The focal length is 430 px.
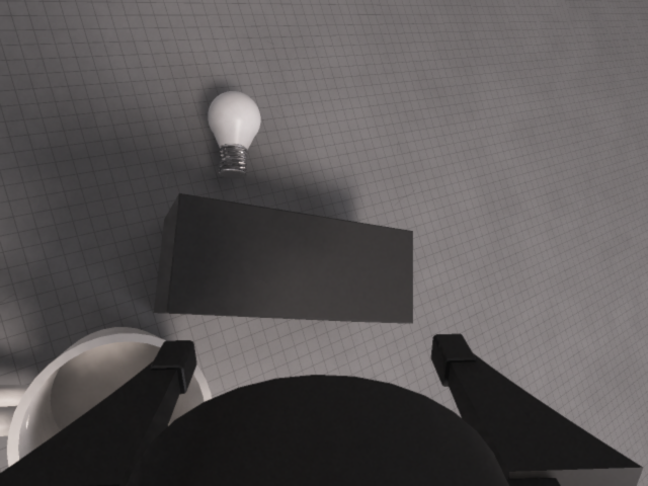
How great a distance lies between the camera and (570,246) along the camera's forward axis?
0.424 m

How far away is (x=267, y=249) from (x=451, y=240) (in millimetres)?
195

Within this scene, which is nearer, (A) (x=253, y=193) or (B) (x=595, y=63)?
(A) (x=253, y=193)

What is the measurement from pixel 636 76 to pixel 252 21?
0.501 metres

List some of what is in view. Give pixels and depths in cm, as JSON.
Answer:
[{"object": "box", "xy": [281, 264], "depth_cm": 21.6}, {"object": "bulb", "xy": [234, 131], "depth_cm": 25.4}]

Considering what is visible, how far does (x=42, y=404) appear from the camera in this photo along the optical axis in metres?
0.186

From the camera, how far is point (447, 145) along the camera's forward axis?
36.9 centimetres

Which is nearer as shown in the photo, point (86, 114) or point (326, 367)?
point (86, 114)

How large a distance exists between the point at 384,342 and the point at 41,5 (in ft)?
0.984

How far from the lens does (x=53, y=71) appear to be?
24.0 centimetres

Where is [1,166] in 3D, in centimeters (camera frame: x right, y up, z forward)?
(-16.9, 4.0, 22.3)

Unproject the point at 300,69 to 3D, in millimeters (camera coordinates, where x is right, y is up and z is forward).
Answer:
(-18, 128, 313)

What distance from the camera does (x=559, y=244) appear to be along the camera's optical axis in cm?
41.7

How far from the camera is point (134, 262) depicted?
244mm

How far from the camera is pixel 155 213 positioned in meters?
0.253

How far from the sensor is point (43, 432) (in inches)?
7.16

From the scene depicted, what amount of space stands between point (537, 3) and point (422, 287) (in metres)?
0.354

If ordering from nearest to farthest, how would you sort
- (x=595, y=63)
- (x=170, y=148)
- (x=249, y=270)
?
(x=249, y=270) < (x=170, y=148) < (x=595, y=63)
